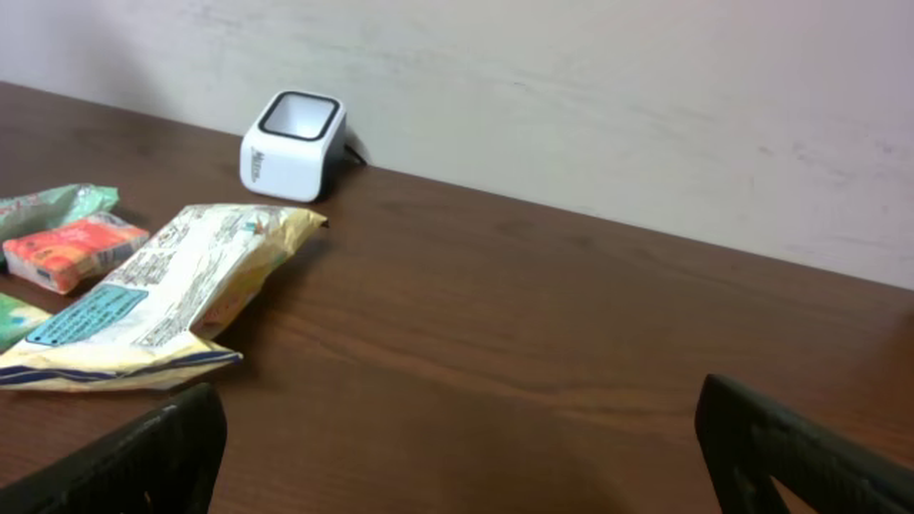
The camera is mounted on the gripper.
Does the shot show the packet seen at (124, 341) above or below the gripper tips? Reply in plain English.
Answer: In the shot, the packet seen at (124, 341) is above the gripper tips.
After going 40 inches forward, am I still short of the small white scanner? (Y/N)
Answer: N
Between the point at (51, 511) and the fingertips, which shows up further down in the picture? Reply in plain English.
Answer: In the picture, the point at (51, 511) appears further down.
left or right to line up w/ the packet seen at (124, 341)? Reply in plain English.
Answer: It's left for the packet seen at (124, 341).
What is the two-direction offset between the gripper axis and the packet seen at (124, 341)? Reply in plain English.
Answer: You'd move 6.9 inches to the left and 2.9 inches down.
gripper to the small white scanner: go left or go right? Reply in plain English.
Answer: left
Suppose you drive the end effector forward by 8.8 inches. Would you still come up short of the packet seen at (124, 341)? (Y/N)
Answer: N
